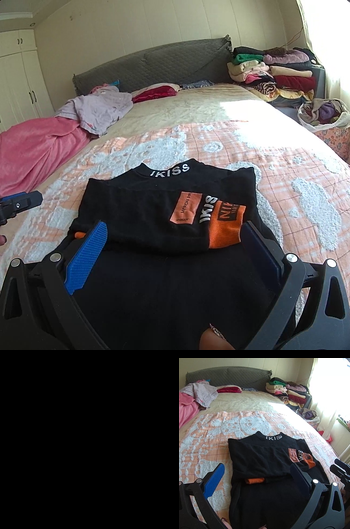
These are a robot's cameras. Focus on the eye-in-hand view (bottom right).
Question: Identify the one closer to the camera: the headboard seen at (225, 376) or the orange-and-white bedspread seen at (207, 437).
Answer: the orange-and-white bedspread

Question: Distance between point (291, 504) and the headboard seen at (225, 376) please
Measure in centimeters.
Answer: 214.7 cm

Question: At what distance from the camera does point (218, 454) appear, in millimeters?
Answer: 262 mm

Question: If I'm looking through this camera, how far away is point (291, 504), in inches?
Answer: 7.2 in

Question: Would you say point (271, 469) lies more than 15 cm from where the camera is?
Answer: yes

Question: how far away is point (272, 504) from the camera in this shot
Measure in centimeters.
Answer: 17.5 cm

